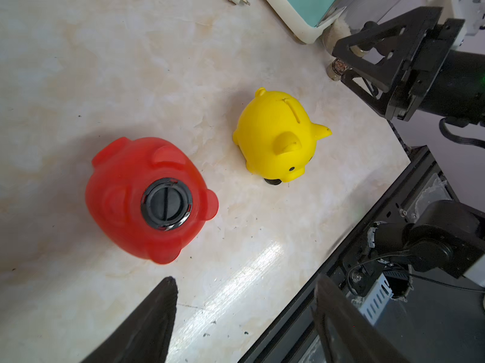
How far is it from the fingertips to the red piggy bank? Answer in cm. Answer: 11.8
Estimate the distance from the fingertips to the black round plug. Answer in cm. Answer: 11.6
